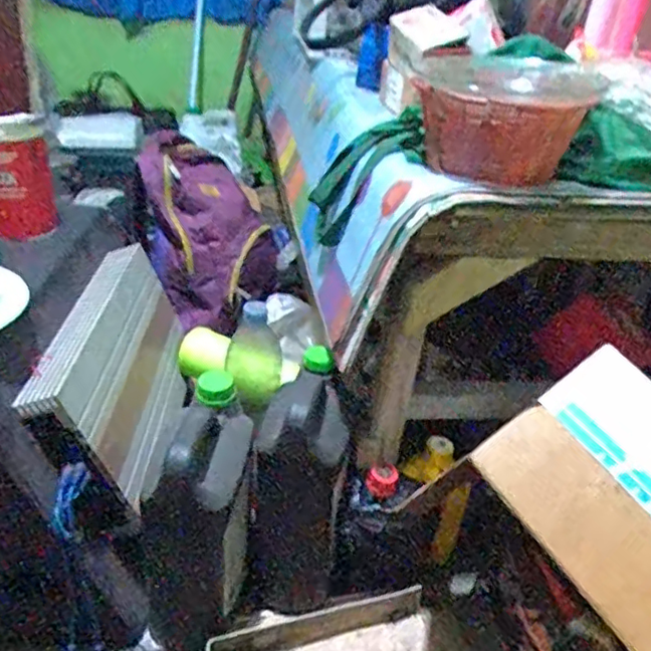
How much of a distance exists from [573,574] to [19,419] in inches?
23.61

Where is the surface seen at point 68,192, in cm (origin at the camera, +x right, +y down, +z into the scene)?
(-74.7, -38.7, 177.7)

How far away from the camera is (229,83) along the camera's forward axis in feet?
6.811

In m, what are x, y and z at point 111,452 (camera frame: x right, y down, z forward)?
(-0.269, 0.160, 0.766)

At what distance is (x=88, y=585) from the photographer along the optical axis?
0.777m

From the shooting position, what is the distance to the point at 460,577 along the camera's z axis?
2.797ft

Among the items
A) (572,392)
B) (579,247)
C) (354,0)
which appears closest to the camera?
(572,392)

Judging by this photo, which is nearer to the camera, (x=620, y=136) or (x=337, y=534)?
(x=620, y=136)

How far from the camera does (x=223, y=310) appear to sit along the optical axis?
1205 millimetres

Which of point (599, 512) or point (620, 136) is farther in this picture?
point (620, 136)

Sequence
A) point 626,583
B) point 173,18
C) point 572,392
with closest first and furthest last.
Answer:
point 626,583, point 572,392, point 173,18

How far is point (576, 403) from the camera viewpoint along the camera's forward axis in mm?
633

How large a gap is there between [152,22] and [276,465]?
210.6 centimetres

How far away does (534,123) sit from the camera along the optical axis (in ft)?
2.035

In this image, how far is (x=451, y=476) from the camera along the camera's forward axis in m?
0.849

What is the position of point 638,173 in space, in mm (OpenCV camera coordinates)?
(347, -169, 677)

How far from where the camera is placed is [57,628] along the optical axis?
772mm

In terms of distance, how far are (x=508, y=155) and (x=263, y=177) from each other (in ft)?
5.899

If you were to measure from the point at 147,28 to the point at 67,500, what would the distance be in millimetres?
2166

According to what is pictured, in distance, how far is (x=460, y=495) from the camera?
2.788 ft

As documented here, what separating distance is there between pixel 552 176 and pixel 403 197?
0.543ft

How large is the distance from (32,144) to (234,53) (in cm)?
130.1

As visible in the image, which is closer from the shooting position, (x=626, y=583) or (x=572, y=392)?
(x=626, y=583)
